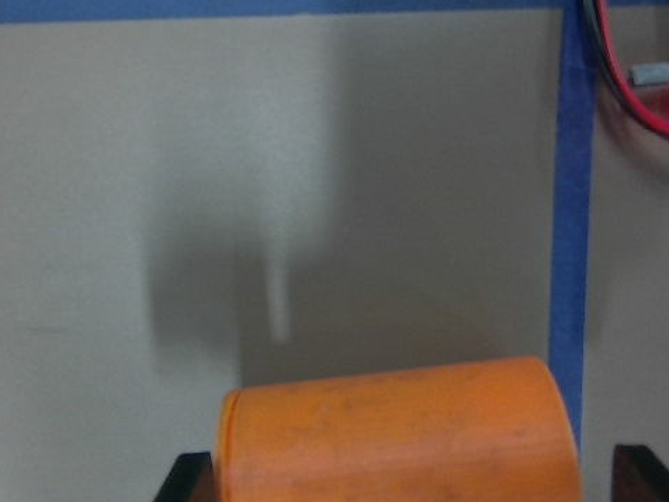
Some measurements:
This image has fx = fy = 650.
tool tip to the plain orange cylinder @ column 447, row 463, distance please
20 millimetres away.
